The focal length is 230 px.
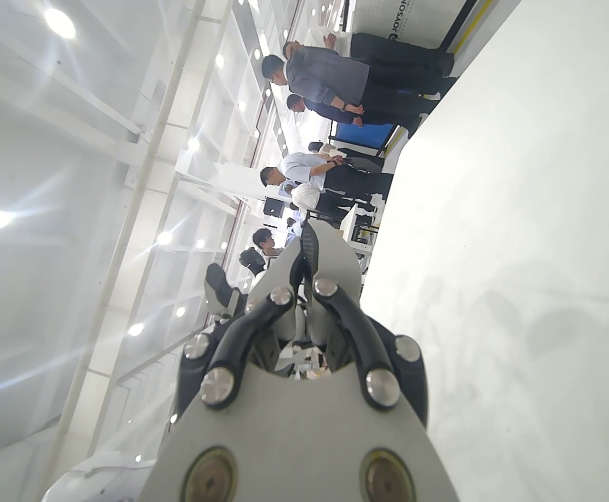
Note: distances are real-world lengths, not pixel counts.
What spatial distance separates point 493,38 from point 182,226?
3989 mm

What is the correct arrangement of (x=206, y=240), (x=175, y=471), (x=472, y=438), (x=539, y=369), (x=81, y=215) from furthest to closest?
(x=206, y=240) → (x=81, y=215) → (x=472, y=438) → (x=539, y=369) → (x=175, y=471)

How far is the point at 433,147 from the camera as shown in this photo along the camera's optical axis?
39.6 centimetres

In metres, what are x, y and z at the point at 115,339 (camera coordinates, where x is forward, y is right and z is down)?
(2.619, -2.417, 1.239)

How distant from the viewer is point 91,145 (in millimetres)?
2213

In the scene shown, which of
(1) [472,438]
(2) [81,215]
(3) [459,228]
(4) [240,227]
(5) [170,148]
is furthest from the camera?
(4) [240,227]

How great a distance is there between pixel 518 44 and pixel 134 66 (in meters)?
3.56

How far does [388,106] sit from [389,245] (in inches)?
72.03

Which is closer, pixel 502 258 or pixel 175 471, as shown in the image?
pixel 175 471

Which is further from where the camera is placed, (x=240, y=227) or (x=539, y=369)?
(x=240, y=227)

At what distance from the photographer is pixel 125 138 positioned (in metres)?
2.51

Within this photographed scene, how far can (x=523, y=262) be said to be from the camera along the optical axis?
16.9cm

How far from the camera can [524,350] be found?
151 millimetres

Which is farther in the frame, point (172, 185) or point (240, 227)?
point (240, 227)

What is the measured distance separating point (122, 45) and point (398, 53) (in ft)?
9.29

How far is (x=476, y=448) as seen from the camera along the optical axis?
164mm

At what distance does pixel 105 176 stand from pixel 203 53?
6.567 feet

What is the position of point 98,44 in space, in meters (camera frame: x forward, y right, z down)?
(2.047, -2.088, -1.934)

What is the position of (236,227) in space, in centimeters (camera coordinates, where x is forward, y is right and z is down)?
(475.8, -158.2, -28.1)

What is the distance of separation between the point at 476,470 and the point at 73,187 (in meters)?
3.32

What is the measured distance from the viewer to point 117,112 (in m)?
2.35

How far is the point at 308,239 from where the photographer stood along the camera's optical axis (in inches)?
4.51

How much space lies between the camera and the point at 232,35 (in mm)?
3331
